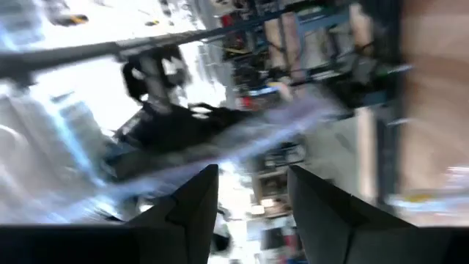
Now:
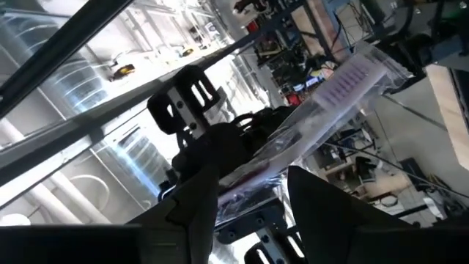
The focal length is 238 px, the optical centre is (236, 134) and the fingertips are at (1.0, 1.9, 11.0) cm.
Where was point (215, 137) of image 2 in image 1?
[177, 118]
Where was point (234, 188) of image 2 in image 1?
[181, 166]
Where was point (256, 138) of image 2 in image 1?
[210, 126]
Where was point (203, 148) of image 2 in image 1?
[163, 125]
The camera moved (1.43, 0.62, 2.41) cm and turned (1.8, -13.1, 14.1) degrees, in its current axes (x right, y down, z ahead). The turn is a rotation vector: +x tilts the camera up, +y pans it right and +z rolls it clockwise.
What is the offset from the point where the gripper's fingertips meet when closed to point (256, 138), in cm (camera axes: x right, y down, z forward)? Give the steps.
Match in image 1: (210, 126)
Lens distortion: small
Without the rotation = (210, 126) rotated by (-1.8, 13.1, -14.1) degrees = (264, 133)
Disparity in x = 264 − 256 = 8 px, too small to triangulate
Estimated depth ≈ 19.0 cm
Right of the camera = (x − centre x) × depth ÷ focal length = (256 − 236) × 19.0 ÷ 238 = 1.6 cm
Down from the camera = (y − centre y) × depth ÷ focal length = (138 − 134) × 19.0 ÷ 238 = 0.3 cm
From the fingertips = (right, down, depth) − fingertips = (1.6, 0.3, 19.0) − (1.0, 1.9, 11.0) = (0.6, -1.6, 8.0) cm
If I closed now, would that point be between the fingertips? no
